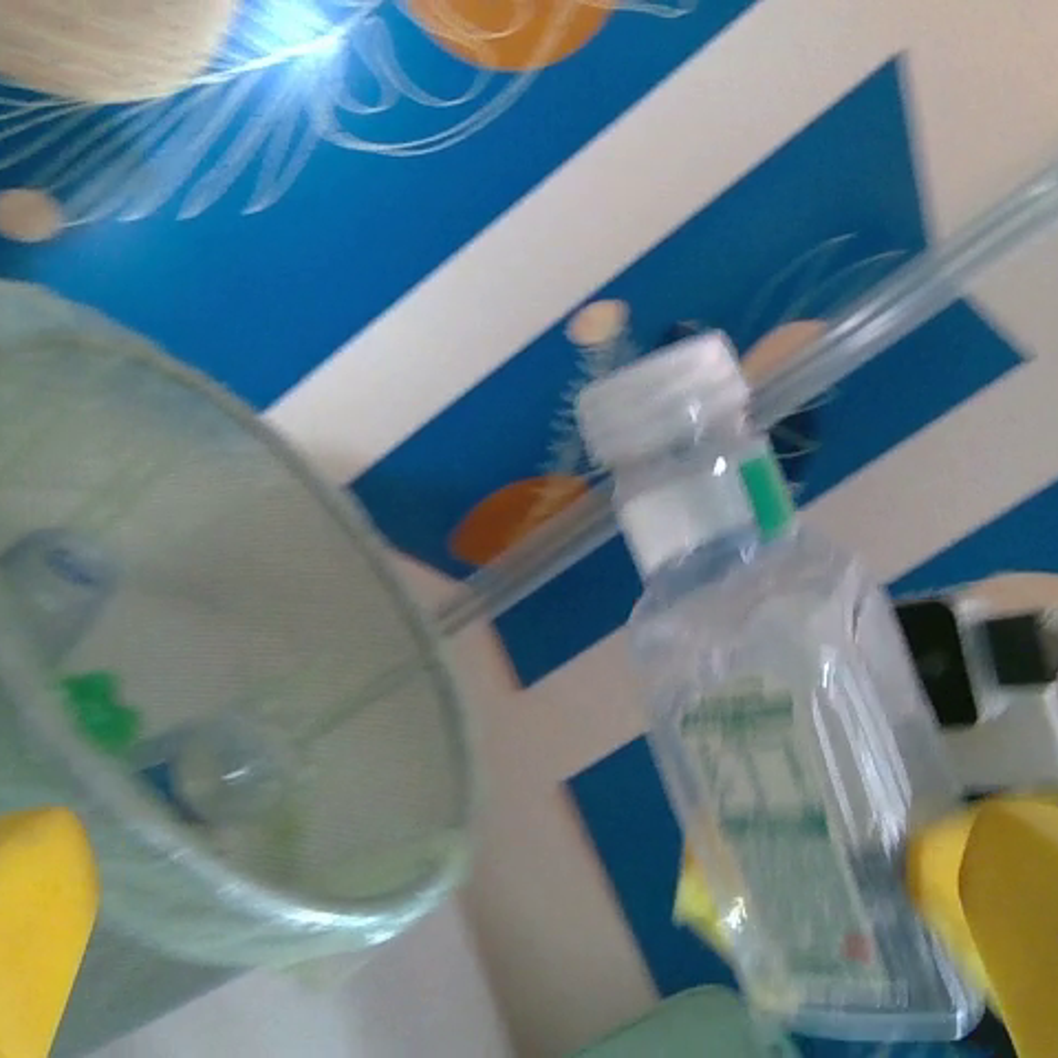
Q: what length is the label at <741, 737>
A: Approx. 2.8 inches
